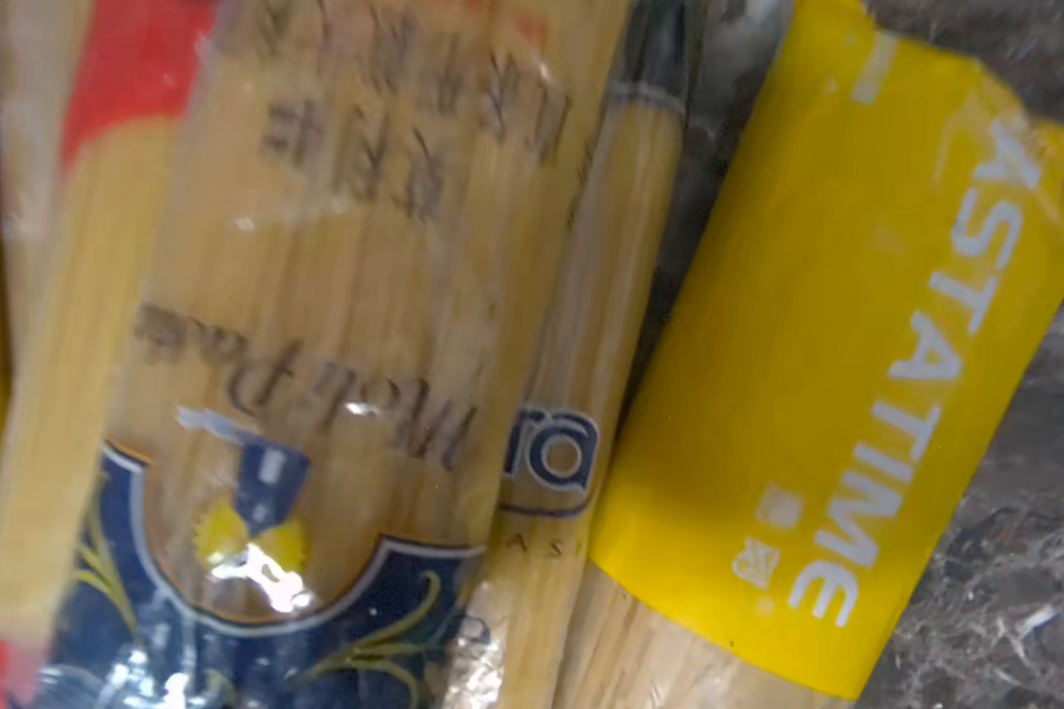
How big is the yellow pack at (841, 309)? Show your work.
Real size ~ 13.7 cm
Opposite edges: (679, 623), (970, 60)
Size in pixels = sqrt((970 - 679)**2 + (623 - 60)**2) = 634 px
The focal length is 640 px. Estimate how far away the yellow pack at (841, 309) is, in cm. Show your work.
Depth = focal length * real size / size in pixels = 640 * 13.7 / 634 = 13.8 cm
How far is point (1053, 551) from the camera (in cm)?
17.3
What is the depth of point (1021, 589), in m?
0.174
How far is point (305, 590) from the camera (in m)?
0.115
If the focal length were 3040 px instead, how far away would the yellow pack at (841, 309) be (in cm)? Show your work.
Depth = focal length * real size / size in pixels = 3040 * 13.7 / 634 = 65.7 cm
